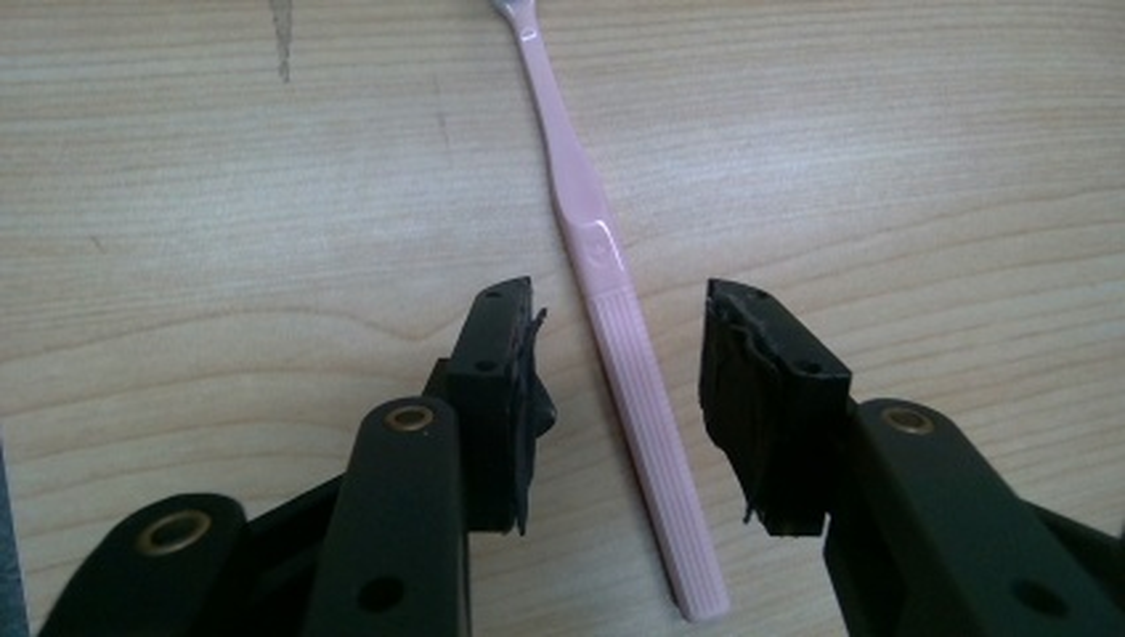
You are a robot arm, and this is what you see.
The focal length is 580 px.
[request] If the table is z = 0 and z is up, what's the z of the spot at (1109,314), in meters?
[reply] 0.000
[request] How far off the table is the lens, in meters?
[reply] 0.142
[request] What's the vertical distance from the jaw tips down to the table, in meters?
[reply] 0.033
